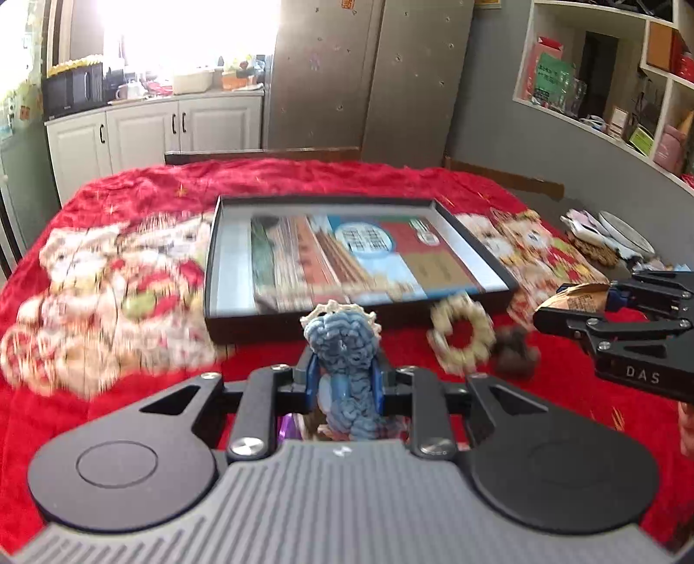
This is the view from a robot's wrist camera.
[request] Check if pixel x=117, y=108 is closer to camera than pixel x=505, y=183.
[A] No
[B] Yes
[reply] [A] No
[request] is pixel x=259, y=284 behind pixel x=438, y=206 depth-wise
[A] No
[B] Yes
[reply] [A] No
[request] Give me the depth of pixel x=370, y=386.
[A] 8.4 inches
[B] 5.1 inches
[C] 13.8 inches
[reply] [B] 5.1 inches
